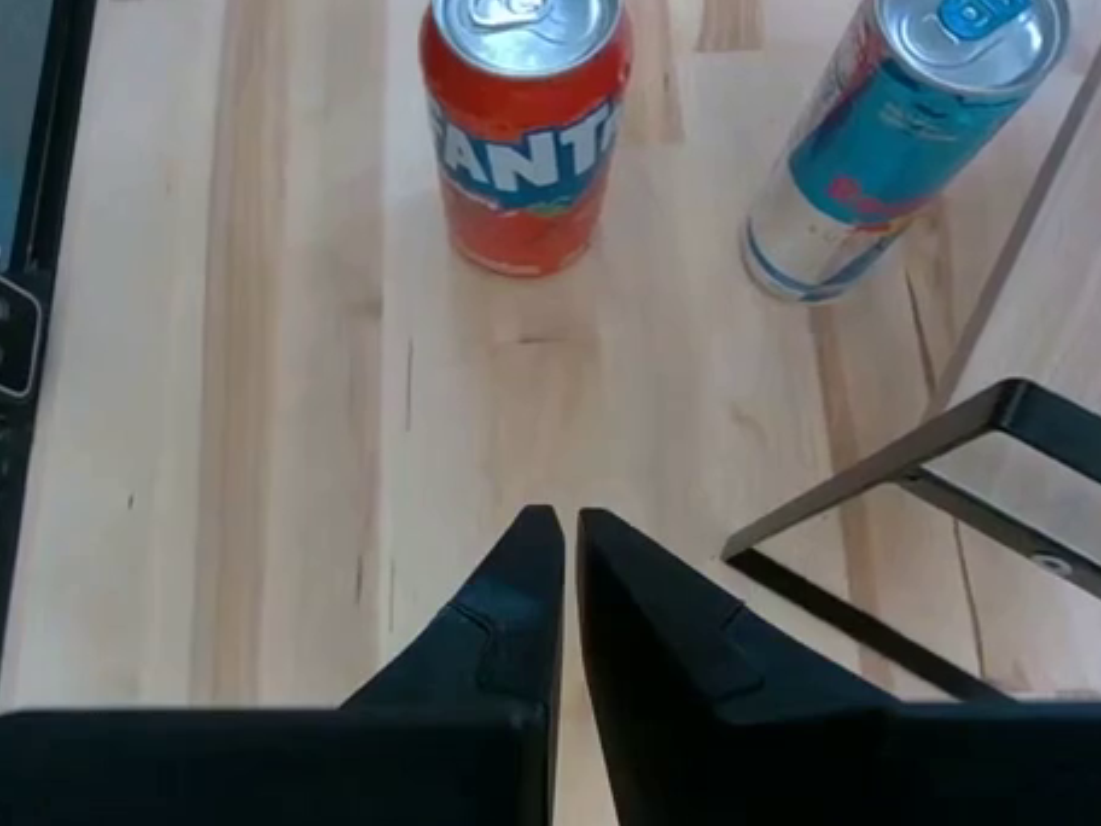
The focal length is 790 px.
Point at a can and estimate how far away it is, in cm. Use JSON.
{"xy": [522, 44], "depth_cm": 22.0}
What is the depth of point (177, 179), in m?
0.35
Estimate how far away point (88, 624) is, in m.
0.29
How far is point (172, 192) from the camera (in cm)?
34.6
